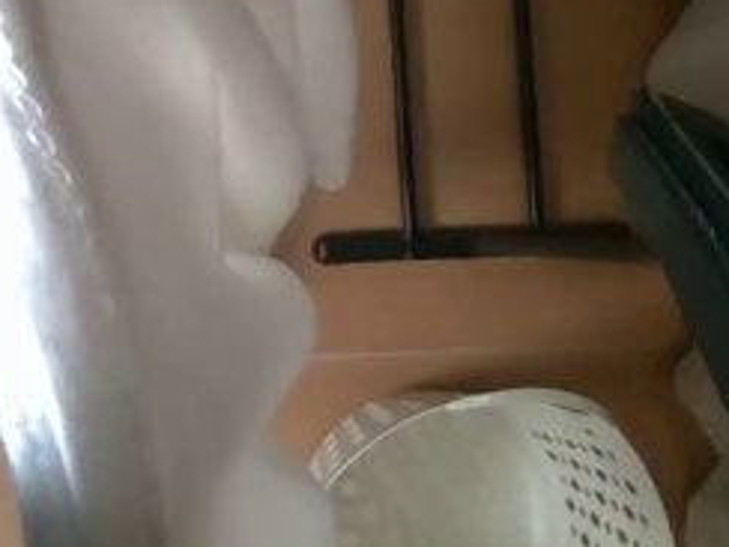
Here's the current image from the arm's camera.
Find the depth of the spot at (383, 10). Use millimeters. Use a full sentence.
The z-distance from the camera to the spot at (383, 10) is 1189 millimeters.

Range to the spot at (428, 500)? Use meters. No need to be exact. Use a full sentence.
The spot at (428, 500) appears at a camera distance of 1.18 meters.

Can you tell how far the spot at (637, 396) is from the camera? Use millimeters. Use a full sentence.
The estimated depth of the spot at (637, 396) from the camera is 1253 millimeters.

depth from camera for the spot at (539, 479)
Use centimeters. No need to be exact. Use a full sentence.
The range from the camera to the spot at (539, 479) is 121 centimeters.

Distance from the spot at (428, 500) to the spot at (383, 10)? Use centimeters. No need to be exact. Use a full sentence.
The distance separating the spot at (383, 10) and the spot at (428, 500) is roughly 59 centimeters.

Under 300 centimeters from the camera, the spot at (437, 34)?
yes

